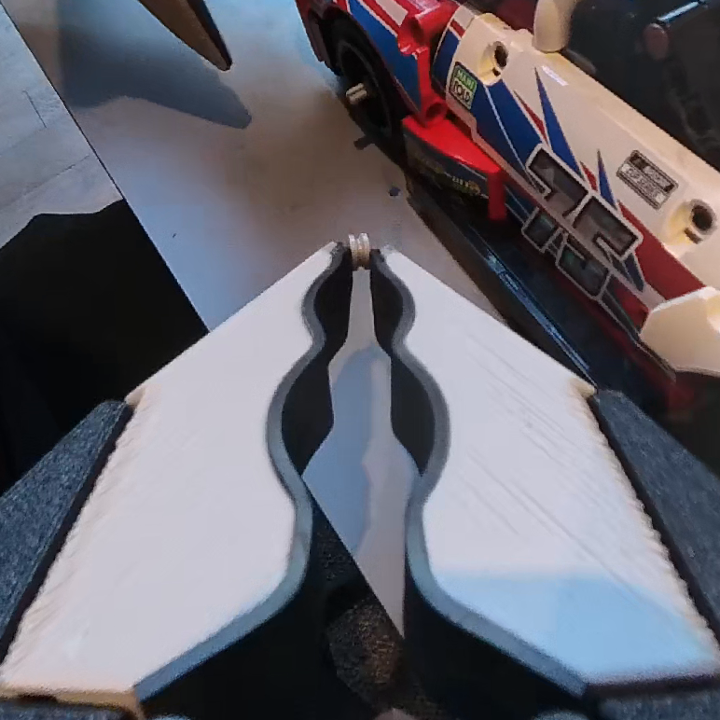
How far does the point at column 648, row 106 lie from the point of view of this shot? 14.4 cm, roughly.
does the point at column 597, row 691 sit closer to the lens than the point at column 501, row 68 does Yes
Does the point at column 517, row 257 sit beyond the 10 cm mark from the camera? Yes
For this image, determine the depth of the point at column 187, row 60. 28.7 cm from the camera.
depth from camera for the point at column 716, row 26 Estimated at 12.9 cm.
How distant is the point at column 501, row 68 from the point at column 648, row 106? About 4.1 cm.
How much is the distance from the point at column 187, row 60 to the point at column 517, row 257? Somewhere around 17.3 cm.
